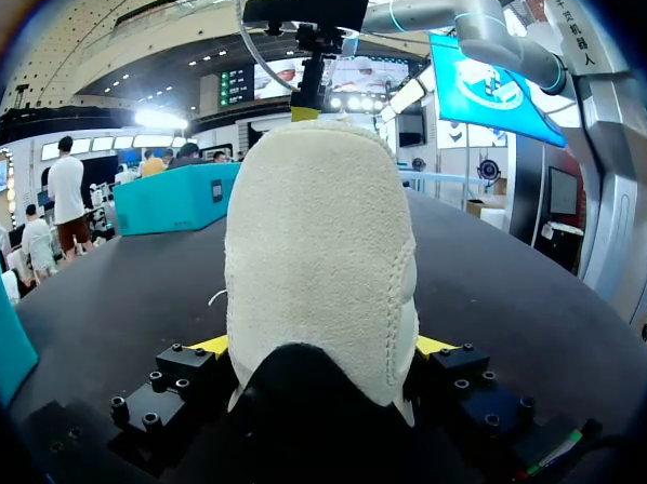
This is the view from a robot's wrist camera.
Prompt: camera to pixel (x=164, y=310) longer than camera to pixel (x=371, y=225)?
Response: yep

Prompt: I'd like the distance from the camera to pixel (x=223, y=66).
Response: 4539 millimetres

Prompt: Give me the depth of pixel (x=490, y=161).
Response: 2256 millimetres

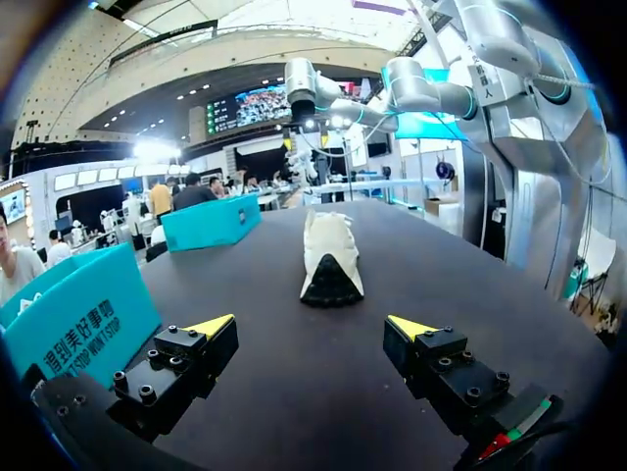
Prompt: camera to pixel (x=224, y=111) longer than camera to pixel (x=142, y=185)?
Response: yep

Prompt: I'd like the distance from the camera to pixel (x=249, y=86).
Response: 5319 millimetres

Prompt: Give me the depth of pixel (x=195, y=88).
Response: 4599 millimetres

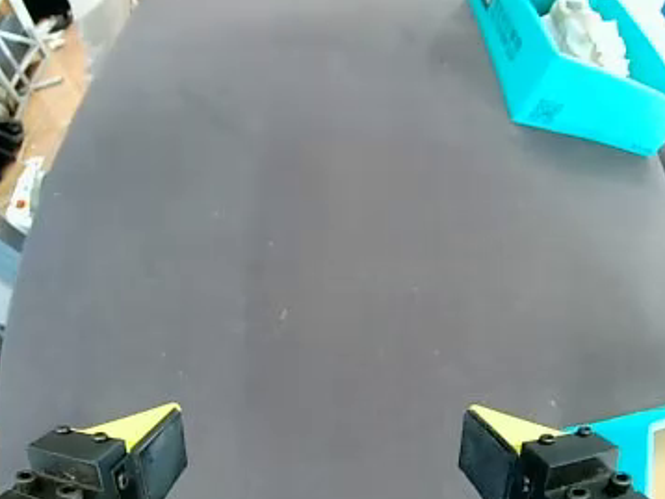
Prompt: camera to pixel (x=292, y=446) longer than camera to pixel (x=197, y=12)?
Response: nope

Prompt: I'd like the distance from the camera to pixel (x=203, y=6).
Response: 581 millimetres

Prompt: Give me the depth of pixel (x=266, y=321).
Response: 373 millimetres

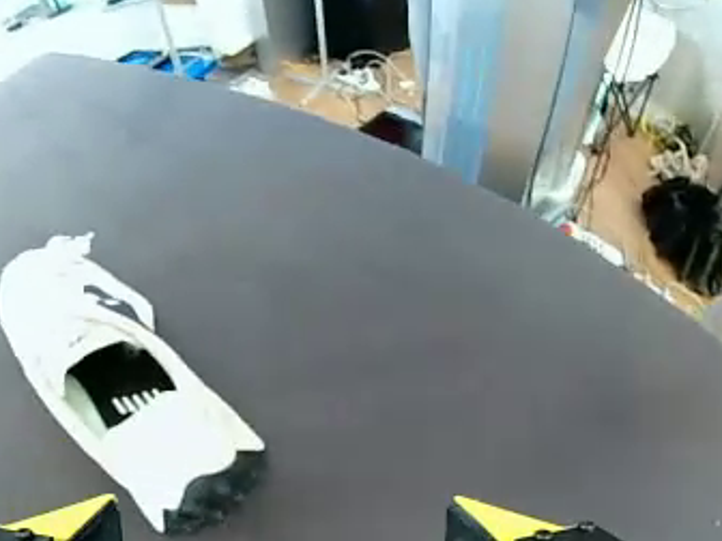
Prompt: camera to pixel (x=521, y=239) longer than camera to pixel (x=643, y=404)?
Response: yep

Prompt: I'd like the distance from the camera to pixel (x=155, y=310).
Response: 350 millimetres

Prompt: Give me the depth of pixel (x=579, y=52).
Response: 581 millimetres

